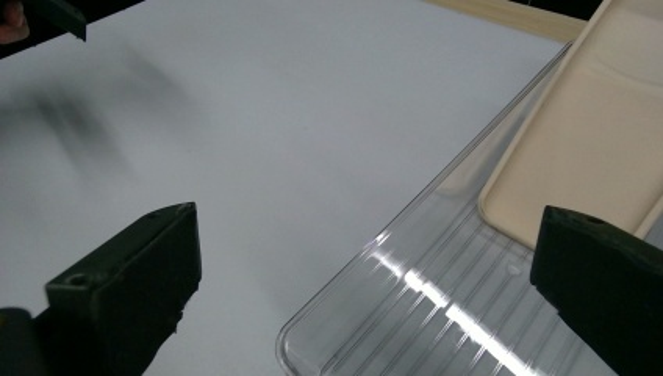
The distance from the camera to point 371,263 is 22 centimeters.
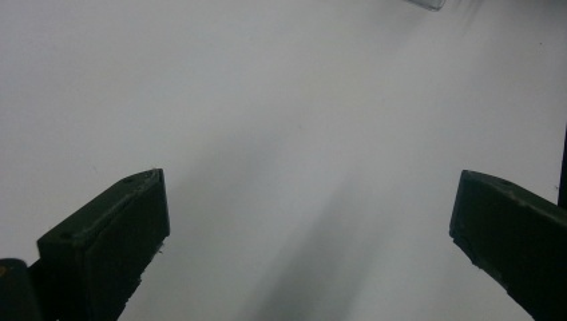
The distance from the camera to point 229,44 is 26 centimeters.
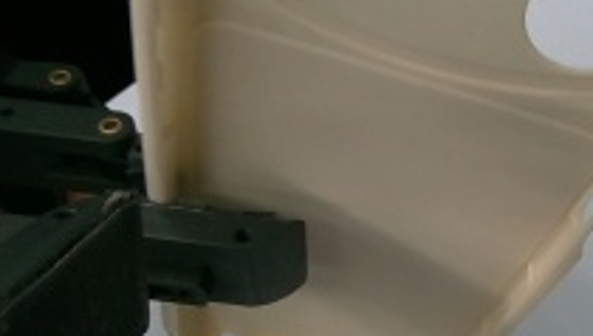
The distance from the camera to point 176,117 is 11 centimeters.
